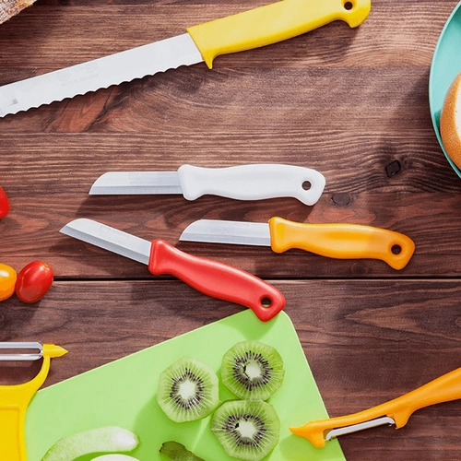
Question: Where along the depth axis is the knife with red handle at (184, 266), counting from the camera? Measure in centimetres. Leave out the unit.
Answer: 75.8

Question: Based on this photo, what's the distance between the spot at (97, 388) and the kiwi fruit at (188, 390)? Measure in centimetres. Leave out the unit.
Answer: 6.9

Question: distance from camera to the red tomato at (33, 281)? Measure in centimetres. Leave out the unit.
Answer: 75.0

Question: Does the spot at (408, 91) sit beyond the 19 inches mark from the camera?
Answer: yes

